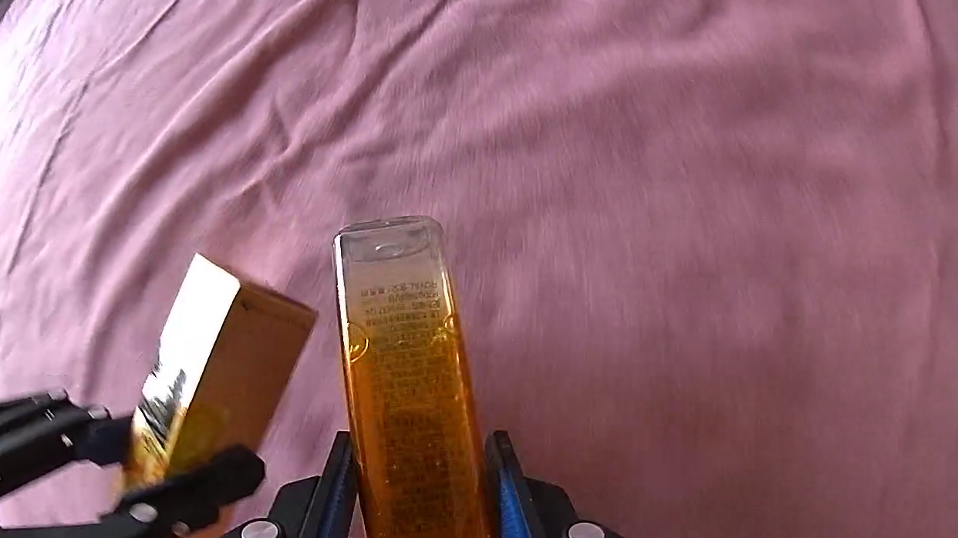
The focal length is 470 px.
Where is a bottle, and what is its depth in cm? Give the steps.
Pixel: (428, 513)
Edge pixels: (359, 470), (481, 449)
Apparent size = √((481 - 359)² + (470 - 449)²) = 124 px
Physical size ≈ 2.9 cm
Depth = focal length · physical size / apparent size = 470 · 2.9 / 124 = 11.0 cm
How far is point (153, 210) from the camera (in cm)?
24.9
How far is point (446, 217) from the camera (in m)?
0.19
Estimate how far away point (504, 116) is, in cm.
18.4
